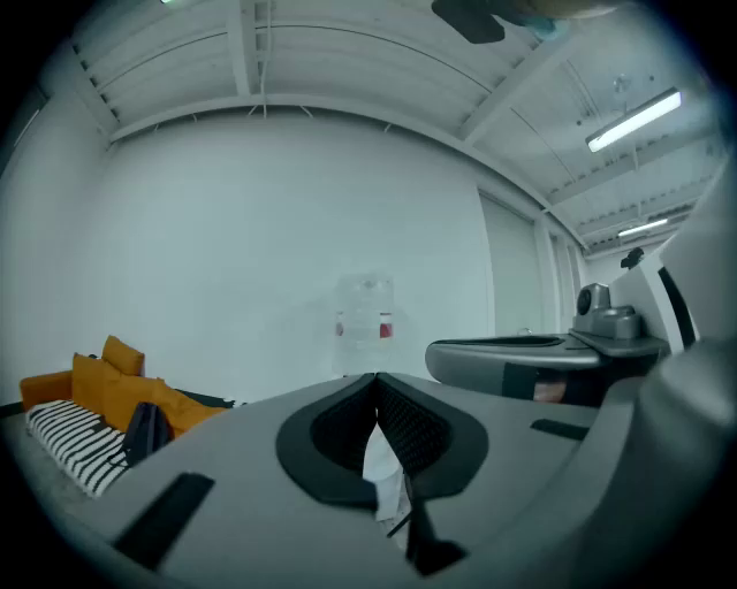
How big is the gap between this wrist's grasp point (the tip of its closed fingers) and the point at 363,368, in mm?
626

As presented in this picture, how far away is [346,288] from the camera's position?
0.742m

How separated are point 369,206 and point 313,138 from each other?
0.726m

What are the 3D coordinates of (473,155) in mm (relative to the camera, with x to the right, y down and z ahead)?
(975, -1291, 1253)

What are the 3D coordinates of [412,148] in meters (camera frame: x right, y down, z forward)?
(0.362, -1.240, 1.236)

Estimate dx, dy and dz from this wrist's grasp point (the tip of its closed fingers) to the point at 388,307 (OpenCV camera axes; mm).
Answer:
(67, 17, 628)

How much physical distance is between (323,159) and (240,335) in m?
1.209

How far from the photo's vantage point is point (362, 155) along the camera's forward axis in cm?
108.5

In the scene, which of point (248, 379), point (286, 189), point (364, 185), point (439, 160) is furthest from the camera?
point (439, 160)

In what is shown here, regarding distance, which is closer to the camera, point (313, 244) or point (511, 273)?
point (313, 244)

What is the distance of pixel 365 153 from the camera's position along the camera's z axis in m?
1.097

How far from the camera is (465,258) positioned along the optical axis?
3.936 feet

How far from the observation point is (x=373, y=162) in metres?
1.100

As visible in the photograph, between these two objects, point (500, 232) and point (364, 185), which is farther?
point (500, 232)

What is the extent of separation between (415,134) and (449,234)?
43.31 inches

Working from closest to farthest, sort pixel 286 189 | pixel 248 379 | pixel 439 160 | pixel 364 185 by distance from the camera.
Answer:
pixel 248 379
pixel 286 189
pixel 364 185
pixel 439 160

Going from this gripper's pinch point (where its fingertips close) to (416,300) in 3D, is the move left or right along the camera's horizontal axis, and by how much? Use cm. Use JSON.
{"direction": "right", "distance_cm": 26.6}

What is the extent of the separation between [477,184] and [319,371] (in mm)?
2067

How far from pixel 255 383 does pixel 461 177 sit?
219.9cm

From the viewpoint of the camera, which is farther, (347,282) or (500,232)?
(500,232)

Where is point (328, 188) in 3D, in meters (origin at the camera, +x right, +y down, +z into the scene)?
(-0.266, -0.652, 0.982)

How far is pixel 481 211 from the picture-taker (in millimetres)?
1352

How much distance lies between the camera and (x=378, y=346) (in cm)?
69.6

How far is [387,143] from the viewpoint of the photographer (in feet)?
3.844

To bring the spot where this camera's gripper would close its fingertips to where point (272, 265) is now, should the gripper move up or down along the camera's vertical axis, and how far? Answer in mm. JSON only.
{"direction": "up", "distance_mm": 192}

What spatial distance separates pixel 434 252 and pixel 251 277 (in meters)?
1.119

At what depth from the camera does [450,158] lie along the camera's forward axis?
1.366 m
